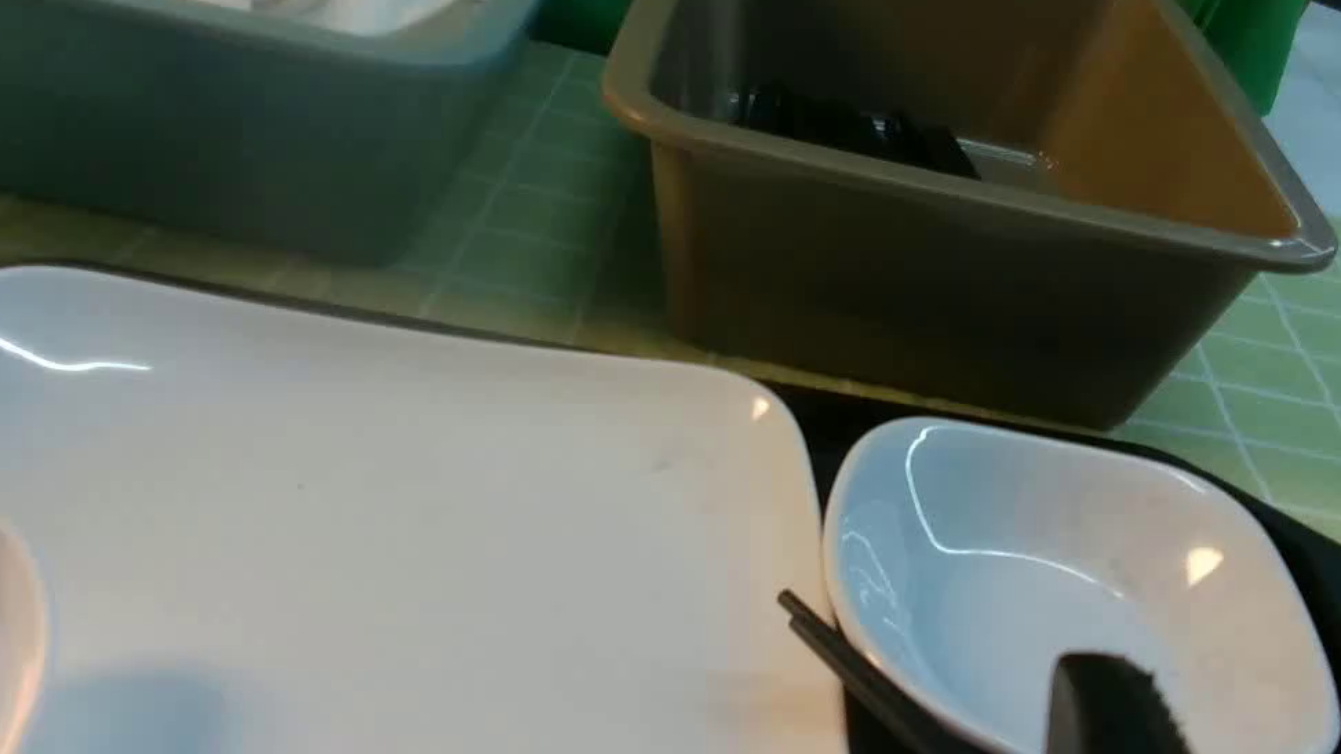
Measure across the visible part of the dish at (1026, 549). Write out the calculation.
Real span ≈ 12.7 cm
Edge pixels: (825, 564), (1325, 657)
Apparent span = √((1325 - 825)² + (657 - 564)²) = 509 px
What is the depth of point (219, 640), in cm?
28.3
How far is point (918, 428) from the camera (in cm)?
36.5
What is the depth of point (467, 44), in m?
0.37
